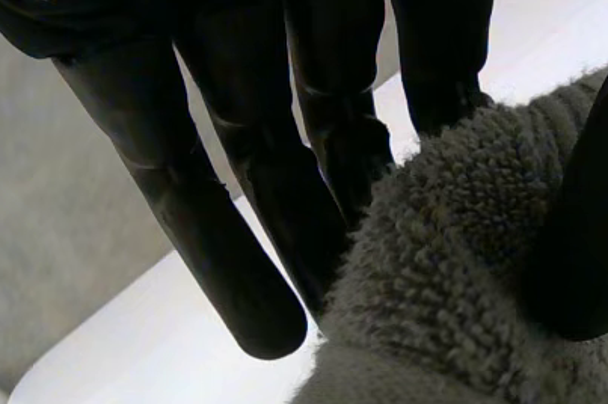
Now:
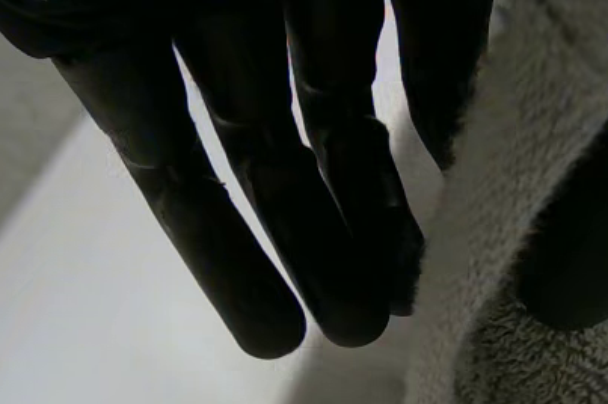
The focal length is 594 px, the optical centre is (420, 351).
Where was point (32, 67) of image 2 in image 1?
hidden
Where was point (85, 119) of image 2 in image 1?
hidden
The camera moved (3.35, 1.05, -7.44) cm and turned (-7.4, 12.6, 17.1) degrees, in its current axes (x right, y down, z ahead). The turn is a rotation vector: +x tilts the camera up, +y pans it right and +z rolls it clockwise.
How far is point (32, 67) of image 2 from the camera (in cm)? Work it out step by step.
Match in image 1: hidden, so can't triangulate
Depth ≈ 55.0 cm
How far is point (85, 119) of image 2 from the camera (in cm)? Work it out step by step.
Match in image 1: hidden, so can't triangulate
Depth ≈ 59.2 cm
